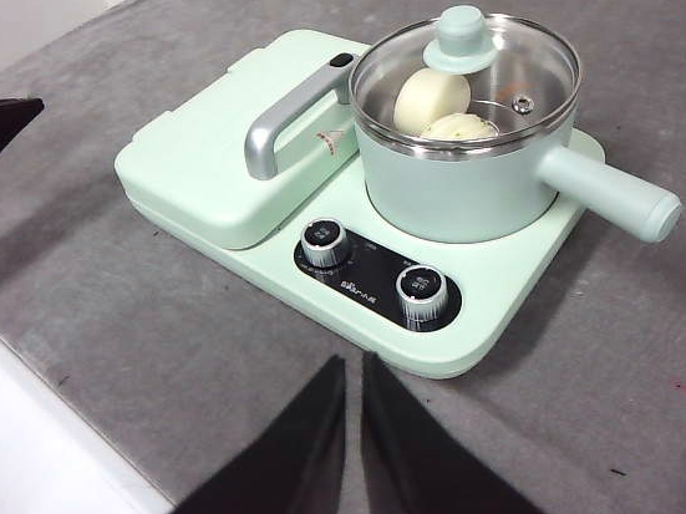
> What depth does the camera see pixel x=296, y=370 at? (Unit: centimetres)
I'd estimate 42.2 cm.
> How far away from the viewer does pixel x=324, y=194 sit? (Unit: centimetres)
Somewhere near 45.9 cm.
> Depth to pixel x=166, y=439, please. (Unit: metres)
About 0.403 m.
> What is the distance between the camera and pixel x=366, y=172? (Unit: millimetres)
Estimated at 425 mm.
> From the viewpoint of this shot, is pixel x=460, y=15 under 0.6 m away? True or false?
true
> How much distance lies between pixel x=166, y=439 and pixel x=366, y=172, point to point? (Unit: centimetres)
~24.1 cm
